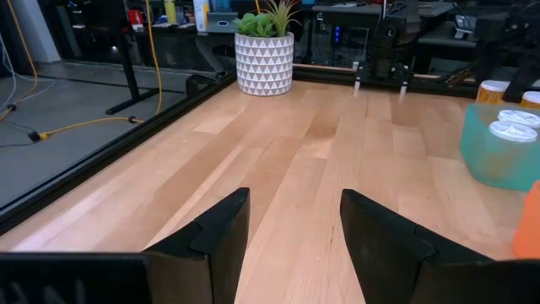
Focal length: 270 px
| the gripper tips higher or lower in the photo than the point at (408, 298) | Higher. |
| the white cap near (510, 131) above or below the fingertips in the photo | Above. |
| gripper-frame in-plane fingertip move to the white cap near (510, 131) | Right: 27.3 centimetres; down: 2.8 centimetres. |
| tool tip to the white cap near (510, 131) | 34.9 centimetres. |
